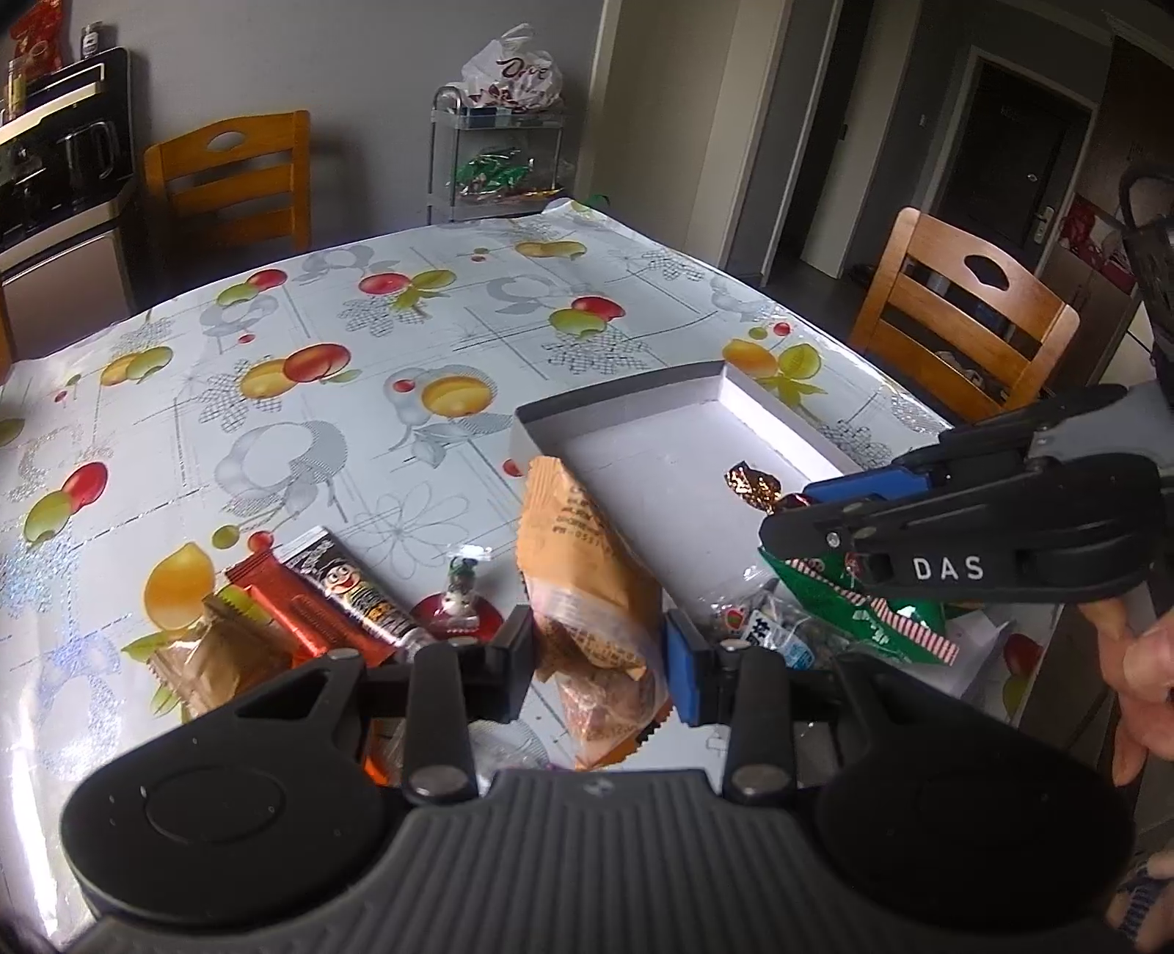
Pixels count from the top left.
Estimate the actual length of the brown snack packet near 593,597. Answer in meters. Roughly is fine. Tell me briefly.

0.08 metres end to end.

Camera-to-brown snack packet near 593,597 range, in meters? Roughly is fine. Answer in a sentence.

That's 0.14 metres.

Grasp planning: width of the brown snack packet near 593,597, in meters? Roughly is fine. Tell me briefly.

Roughly 0.03 metres.

